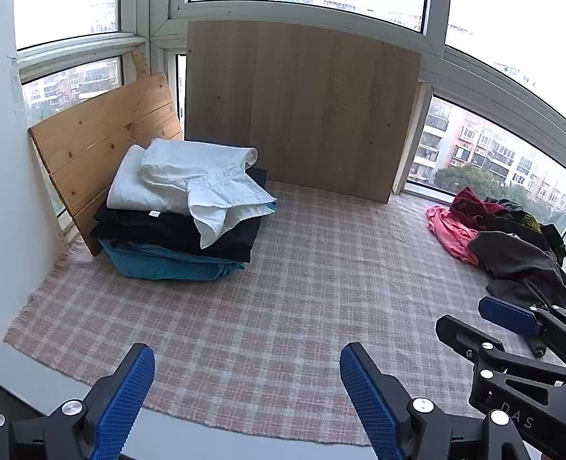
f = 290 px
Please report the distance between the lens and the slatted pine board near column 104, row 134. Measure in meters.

0.429

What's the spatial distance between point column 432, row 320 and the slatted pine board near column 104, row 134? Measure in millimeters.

642

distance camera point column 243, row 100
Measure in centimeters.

58.0

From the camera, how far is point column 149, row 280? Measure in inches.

16.2

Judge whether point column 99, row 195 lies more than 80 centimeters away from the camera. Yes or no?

no

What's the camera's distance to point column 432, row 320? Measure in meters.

0.426

